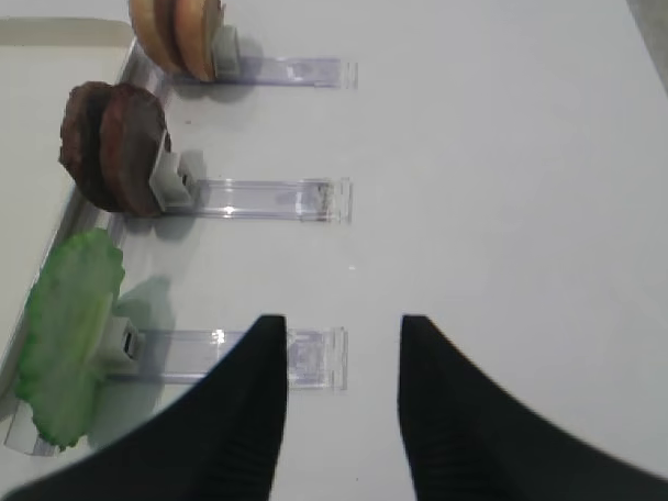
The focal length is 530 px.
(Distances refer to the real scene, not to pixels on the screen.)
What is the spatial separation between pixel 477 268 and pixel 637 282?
4.27 inches

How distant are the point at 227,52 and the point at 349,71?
0.359ft

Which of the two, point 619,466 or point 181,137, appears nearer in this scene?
point 619,466

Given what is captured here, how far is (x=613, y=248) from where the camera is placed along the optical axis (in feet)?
1.255

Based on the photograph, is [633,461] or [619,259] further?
[619,259]

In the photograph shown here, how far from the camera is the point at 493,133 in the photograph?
1.456 feet

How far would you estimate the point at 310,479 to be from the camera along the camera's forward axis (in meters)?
0.306

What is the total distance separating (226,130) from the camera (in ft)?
1.477

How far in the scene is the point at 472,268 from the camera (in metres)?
0.375

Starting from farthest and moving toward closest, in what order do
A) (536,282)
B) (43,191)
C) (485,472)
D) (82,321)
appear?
(43,191) → (536,282) → (82,321) → (485,472)

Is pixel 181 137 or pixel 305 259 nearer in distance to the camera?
pixel 305 259

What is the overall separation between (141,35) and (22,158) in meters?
0.138

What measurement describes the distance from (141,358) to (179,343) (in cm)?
2.4

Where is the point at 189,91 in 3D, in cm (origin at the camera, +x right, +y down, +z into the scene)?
(-12.7, -14.0, 47.5)

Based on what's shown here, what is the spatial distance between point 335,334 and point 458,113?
0.229 m

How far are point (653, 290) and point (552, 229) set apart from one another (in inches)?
3.01

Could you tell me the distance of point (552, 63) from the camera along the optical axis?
49.1cm

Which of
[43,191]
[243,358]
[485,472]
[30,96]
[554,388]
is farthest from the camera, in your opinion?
[30,96]

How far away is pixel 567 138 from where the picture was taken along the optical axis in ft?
1.442

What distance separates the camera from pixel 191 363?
342 mm

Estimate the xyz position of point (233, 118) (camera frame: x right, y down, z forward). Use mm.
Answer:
(-86, -113, 458)

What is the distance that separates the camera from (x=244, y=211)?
0.404 metres

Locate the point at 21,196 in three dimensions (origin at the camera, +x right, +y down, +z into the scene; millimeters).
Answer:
(-237, -42, 415)
